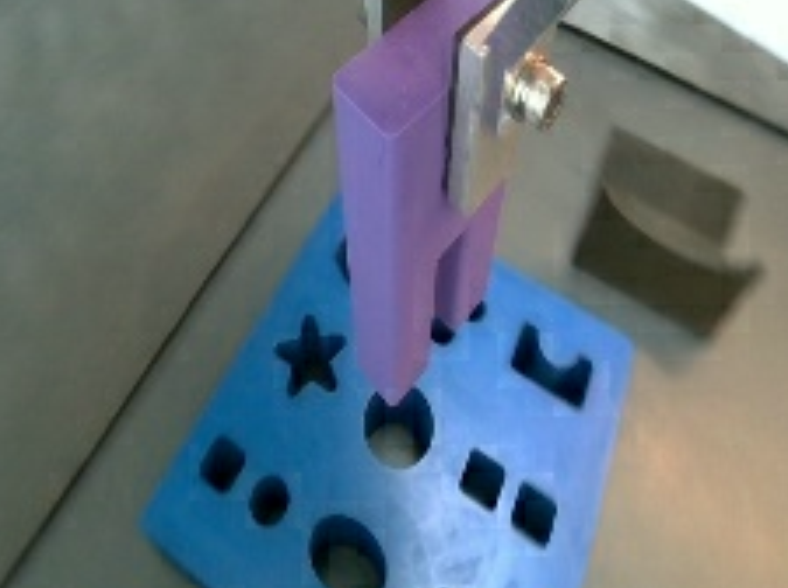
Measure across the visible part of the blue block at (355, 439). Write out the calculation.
Real size ≈ 22.7 cm
Opposite edges: (232, 365), (583, 576)
Size in pixels = sqrt((583 - 232)^2 + (576 - 365)^2) = 410 px
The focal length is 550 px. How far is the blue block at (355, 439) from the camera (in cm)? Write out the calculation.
Distance = focal length * real size / size in pixels = 550 * 22.7 / 410 = 30.5 cm
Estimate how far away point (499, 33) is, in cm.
11.5
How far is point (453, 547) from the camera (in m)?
0.306
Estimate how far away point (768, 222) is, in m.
0.498
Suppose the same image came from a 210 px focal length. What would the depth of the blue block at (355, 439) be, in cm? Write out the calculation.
Distance = focal length * real size / size in pixels = 210 * 22.7 / 410 = 11.6 cm
